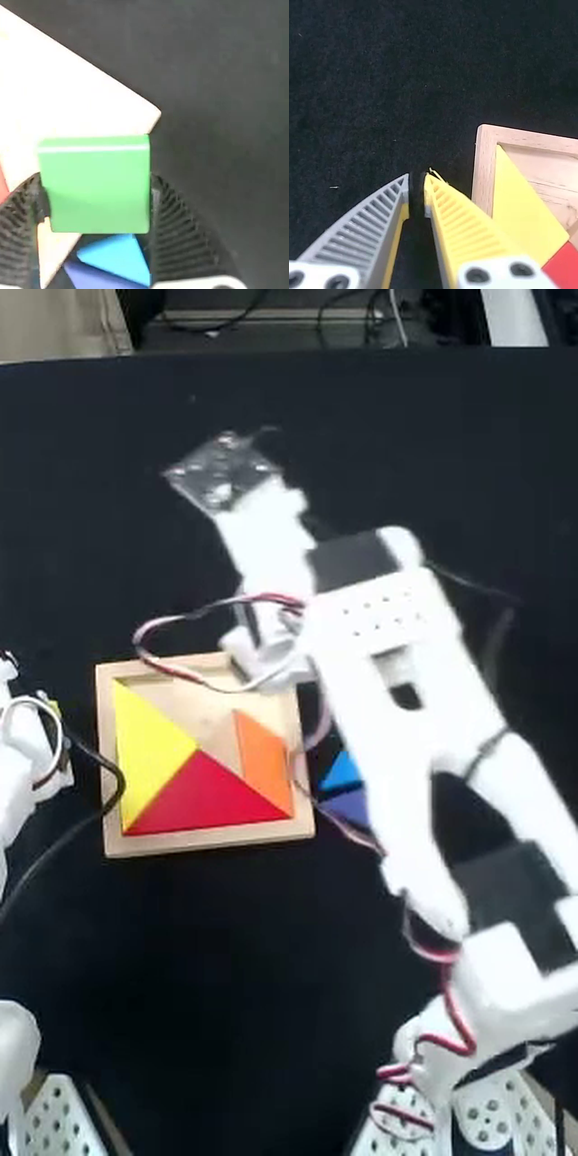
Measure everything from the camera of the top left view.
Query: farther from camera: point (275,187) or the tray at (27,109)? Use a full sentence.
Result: For point (275,187) versus the tray at (27,109), the deeper object is point (275,187).
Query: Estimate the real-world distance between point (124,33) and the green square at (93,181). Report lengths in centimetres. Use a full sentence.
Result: From point (124,33) to the green square at (93,181) it is 9.0cm.
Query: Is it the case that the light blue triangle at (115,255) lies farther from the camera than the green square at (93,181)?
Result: yes
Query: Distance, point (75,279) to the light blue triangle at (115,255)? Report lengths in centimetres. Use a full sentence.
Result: A string stretched from point (75,279) to the light blue triangle at (115,255) would measure 2.7cm.
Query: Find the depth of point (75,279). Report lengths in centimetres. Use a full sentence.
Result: Point (75,279) lies at roughly 18.7cm from the camera.
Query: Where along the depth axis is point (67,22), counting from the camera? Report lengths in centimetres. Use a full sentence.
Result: Relative to the camera, point (67,22) sits at a depth of 16.5cm.
